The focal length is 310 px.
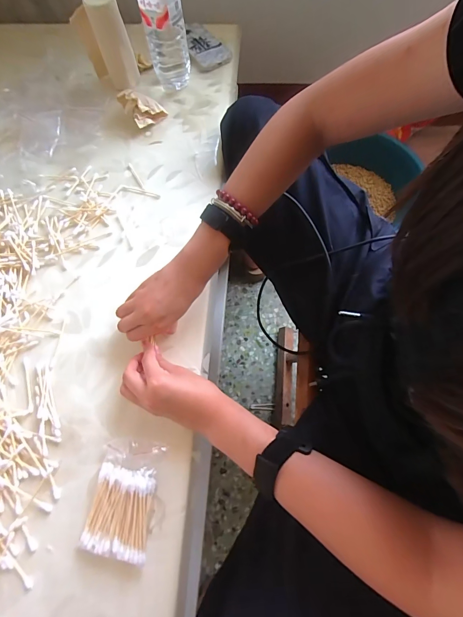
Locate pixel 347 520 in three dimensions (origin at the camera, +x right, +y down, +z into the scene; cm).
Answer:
(9.5, 17.0, 27.9)

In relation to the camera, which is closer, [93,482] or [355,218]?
[93,482]

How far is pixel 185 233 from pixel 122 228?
0.098 metres

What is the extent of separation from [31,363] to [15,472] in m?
0.118

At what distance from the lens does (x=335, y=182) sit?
43.4 cm

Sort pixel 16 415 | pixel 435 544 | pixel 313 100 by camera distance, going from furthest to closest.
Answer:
pixel 16 415 > pixel 313 100 > pixel 435 544

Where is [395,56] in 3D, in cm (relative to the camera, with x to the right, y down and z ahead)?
(12.9, -19.9, 22.3)

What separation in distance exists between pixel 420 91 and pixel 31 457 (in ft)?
1.706

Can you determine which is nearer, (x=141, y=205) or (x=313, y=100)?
(x=313, y=100)

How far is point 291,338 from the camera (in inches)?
31.63

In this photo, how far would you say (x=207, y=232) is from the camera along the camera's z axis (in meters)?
0.350

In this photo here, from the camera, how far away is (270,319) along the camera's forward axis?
841 mm

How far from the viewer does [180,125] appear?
52.0 cm

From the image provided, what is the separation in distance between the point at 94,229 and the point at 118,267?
0.079m

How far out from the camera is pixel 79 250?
460 millimetres

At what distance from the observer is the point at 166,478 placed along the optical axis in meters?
0.373

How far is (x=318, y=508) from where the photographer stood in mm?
293

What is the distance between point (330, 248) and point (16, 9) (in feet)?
3.278

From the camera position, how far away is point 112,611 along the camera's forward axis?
13.12 inches

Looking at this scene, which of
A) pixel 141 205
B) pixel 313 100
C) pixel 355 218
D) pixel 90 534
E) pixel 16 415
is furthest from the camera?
pixel 141 205

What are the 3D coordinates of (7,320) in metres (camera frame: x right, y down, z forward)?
(-0.294, 0.011, 0.415)

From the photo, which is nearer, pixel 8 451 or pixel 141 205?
pixel 8 451

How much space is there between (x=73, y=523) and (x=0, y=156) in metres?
0.564
